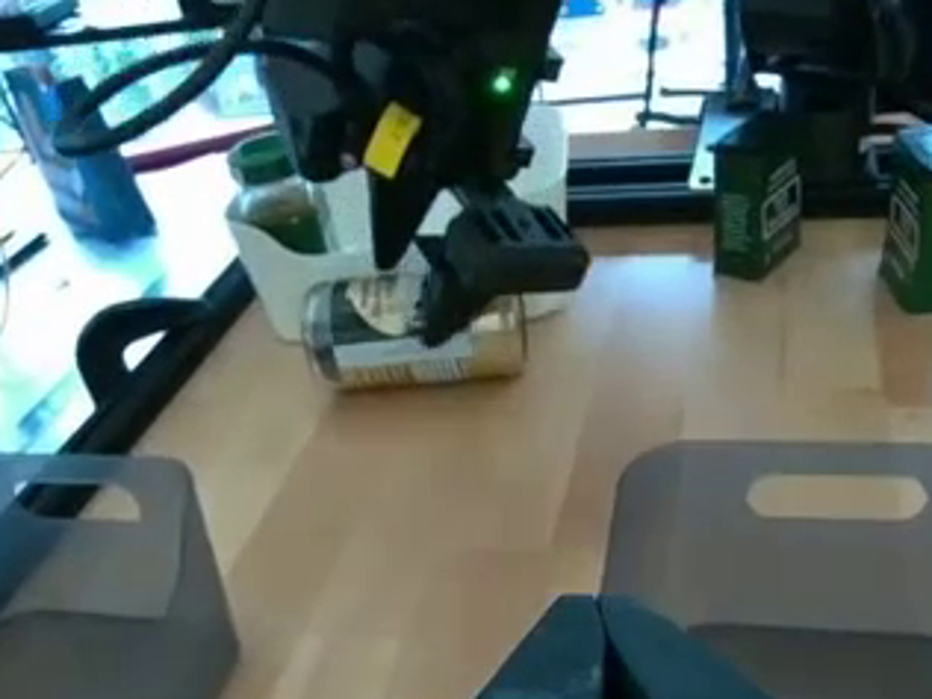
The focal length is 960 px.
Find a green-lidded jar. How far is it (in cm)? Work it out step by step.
Position in the image: (278, 202)
Edge pixels: (240, 193), (320, 193)
Span in pixels = 320 - 240 = 80 px
Actual span: about 4.3 cm
Depth = focal length * actual span / span in pixels = 960 * 4.3 / 80 = 51.6 cm
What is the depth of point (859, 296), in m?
0.521
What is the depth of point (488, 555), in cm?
40.3
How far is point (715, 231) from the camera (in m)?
0.549
